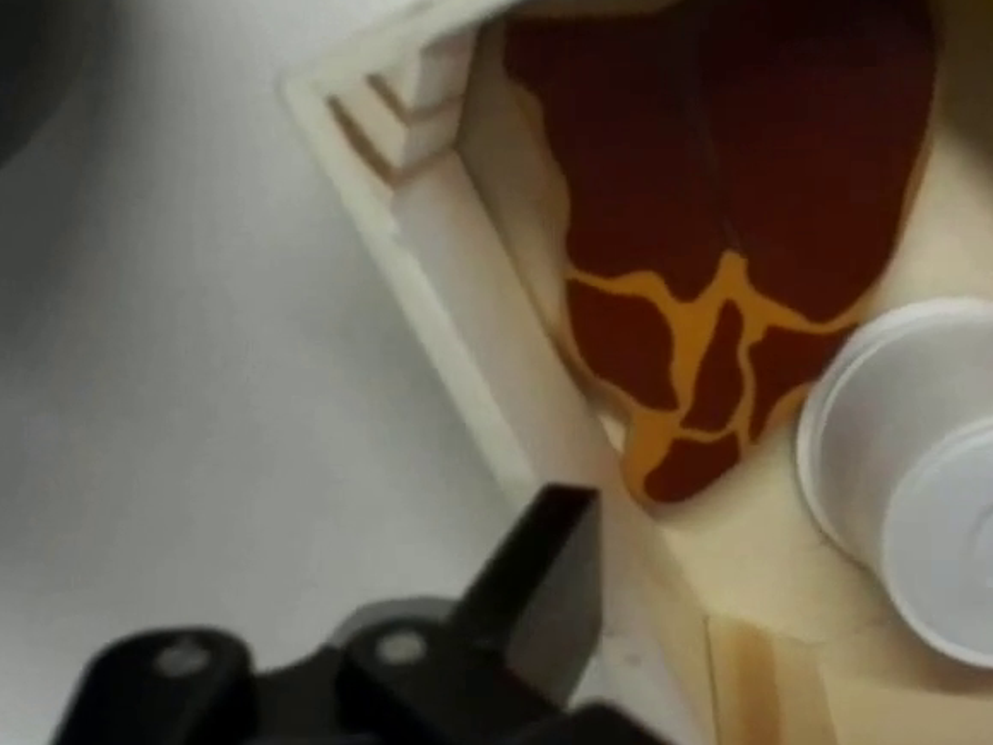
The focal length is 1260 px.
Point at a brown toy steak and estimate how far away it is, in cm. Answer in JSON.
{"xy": [728, 105], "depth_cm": 17.8}
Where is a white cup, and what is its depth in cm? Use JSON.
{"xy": [964, 464], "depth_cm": 16.3}
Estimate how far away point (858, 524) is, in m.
0.179
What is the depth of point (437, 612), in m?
0.128
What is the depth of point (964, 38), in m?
0.185
